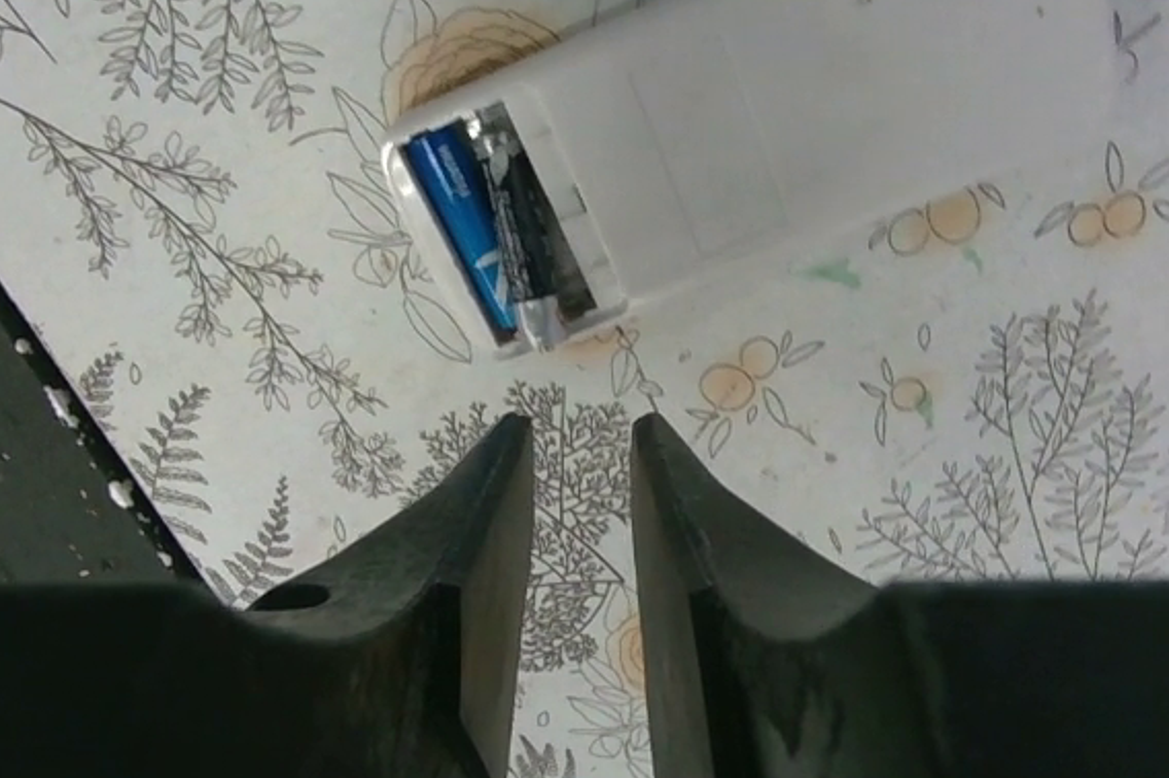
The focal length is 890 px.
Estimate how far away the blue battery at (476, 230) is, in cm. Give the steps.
Real span: about 3.6 cm
Edges: (427, 131), (509, 297)
Apparent span = sqrt((509 - 427)^2 + (297 - 131)^2) = 185 px
Distance from the camera = focal length * real span / apparent span = 890 * 3.6 / 185 = 17.3 cm
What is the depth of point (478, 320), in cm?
18.1
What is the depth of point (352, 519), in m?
0.217
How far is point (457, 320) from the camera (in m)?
0.184
